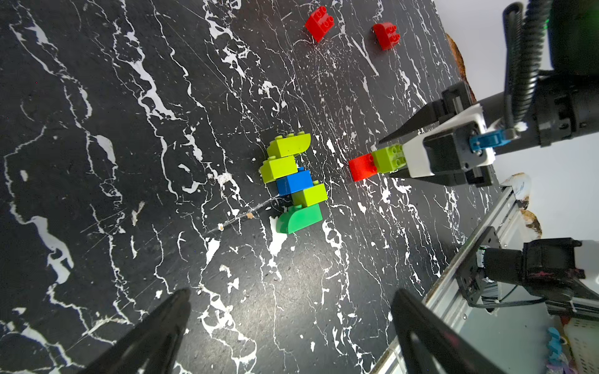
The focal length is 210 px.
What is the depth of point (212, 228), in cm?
21.5
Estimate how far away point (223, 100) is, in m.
0.239
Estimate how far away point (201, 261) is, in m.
0.206
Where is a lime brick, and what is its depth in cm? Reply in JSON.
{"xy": [387, 158], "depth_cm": 27.6}
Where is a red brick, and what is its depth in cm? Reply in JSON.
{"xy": [361, 166], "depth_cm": 30.3}
